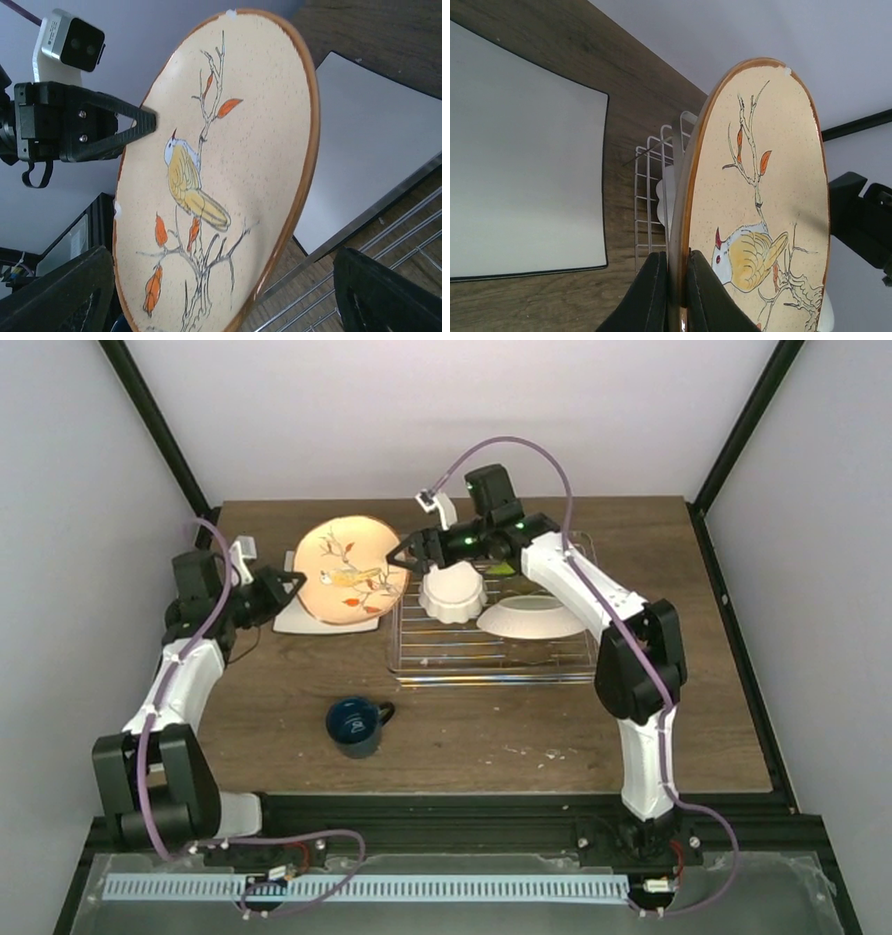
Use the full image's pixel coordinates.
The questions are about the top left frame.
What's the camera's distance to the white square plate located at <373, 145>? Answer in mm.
294 mm

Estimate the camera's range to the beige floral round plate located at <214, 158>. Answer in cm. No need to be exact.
16 cm

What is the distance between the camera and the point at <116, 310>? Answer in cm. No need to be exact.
46 cm

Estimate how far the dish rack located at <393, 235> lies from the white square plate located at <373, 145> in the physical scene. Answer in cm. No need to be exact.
10 cm

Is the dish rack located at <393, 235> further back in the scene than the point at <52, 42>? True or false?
true

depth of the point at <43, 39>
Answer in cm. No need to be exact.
23 cm

